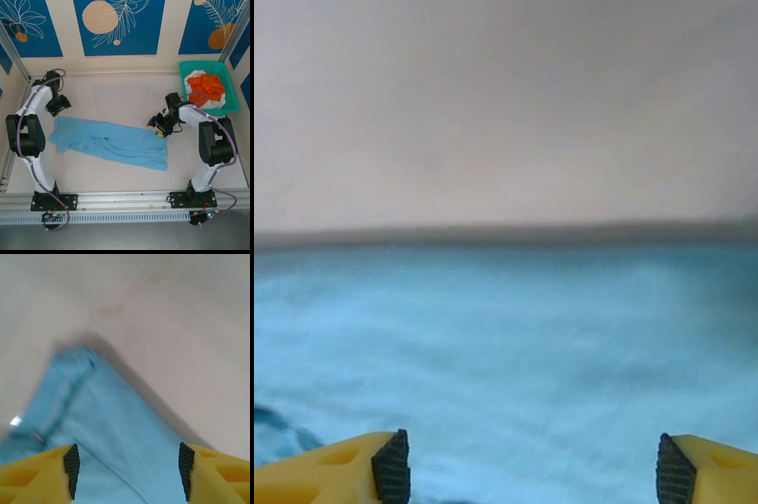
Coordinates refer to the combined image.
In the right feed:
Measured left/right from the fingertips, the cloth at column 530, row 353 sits 0.1 centimetres left.
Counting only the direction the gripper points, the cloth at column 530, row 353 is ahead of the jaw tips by 4.7 centimetres.
